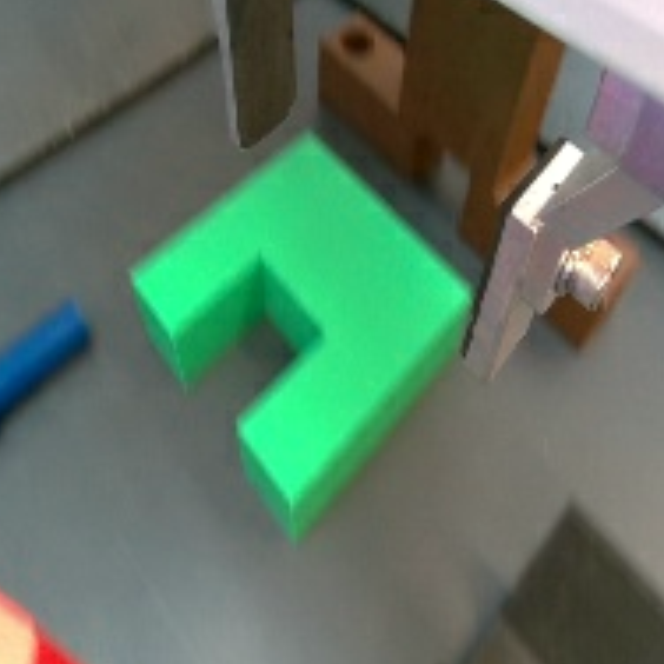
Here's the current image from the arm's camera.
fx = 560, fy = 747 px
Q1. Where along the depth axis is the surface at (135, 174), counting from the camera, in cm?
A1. 29.0 cm

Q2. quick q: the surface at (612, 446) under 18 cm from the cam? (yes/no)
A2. no

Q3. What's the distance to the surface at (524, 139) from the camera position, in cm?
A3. 24.5 cm

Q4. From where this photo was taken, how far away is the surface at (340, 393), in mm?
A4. 204 mm

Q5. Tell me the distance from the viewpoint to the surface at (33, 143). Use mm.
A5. 284 mm

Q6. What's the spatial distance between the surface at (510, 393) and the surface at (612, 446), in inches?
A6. 1.8 in

